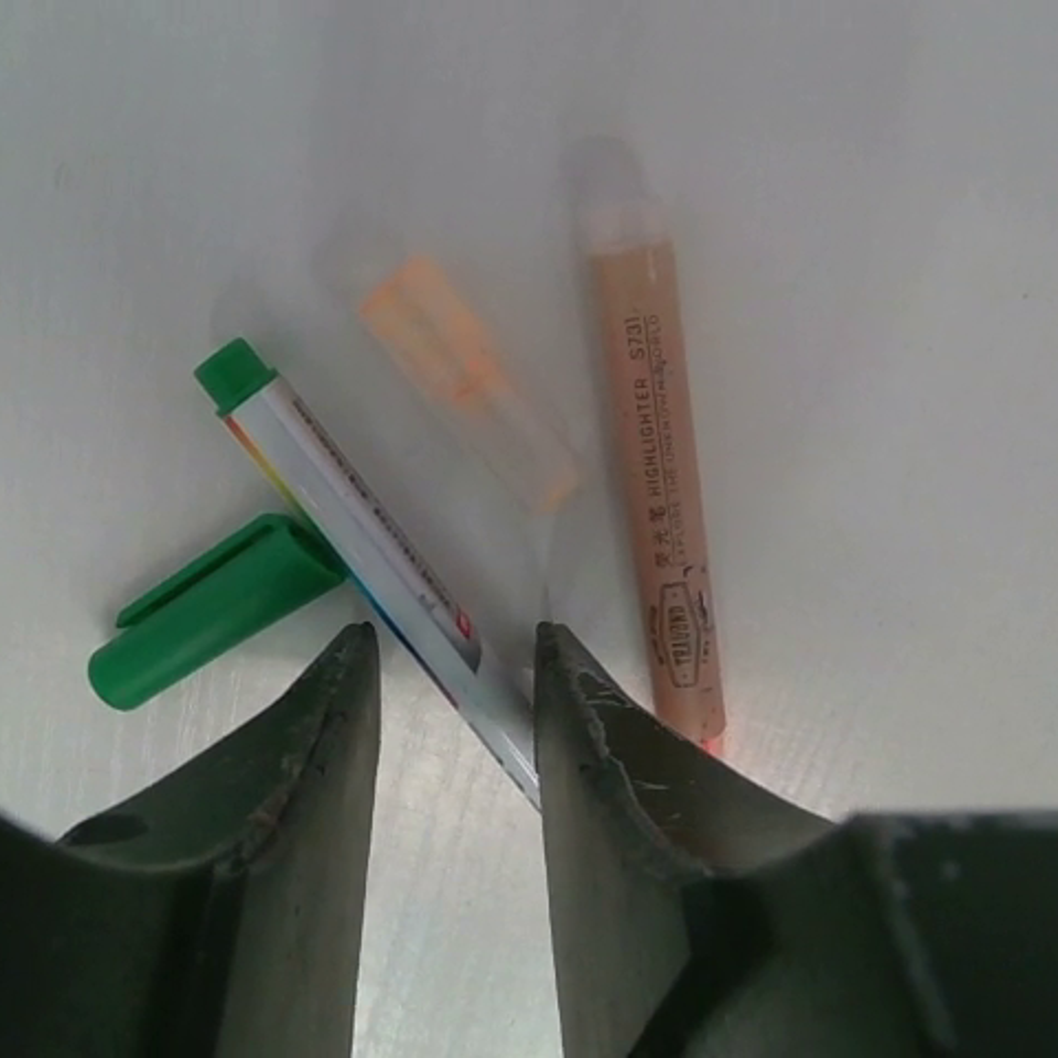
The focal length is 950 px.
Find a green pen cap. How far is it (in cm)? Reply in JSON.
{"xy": [270, 567], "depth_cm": 14.1}
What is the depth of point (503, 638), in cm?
15.1
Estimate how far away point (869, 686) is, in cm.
15.4
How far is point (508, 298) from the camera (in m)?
0.135
